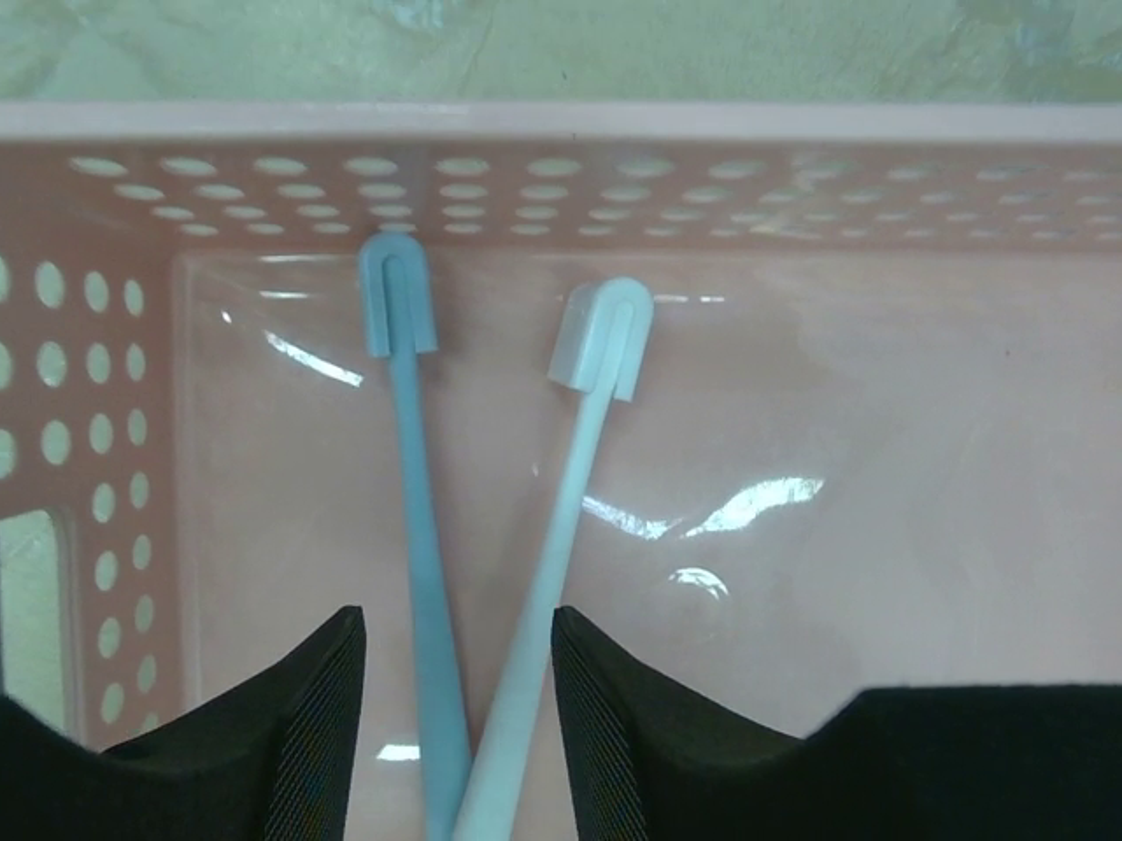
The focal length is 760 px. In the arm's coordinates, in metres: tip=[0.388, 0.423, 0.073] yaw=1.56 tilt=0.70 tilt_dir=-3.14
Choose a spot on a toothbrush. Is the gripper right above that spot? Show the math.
Toothbrush: pixel (609, 307)
Going straight down, the gripper lands at: (462, 562)
Offset right in the picture ≈ 0.035 m
Offset up in the picture ≈ 0.063 m
Picture right, in the arm's axes = (cos(yaw), sin(yaw)) = (cos(1.56), sin(1.56)) = (0.011, 1.000)
Picture up, in the arm's axes = (-sin(yaw), cos(yaw)) = (-1.000, 0.011)
Move = offset right × picture right + offset up × picture up = 0.035 × (0.011, 1.000) + 0.063 × (-1.000, 0.011) = (-0.063, 0.036) m
Goal = tip + move = (0.388, 0.423) + (-0.063, 0.036) = (0.325, 0.459) m
Distance to move = √((-0.063)² + 0.036²) = 0.073 m
Lined up (within 0.02 m)? 0.073 ≥ 0.02, so no
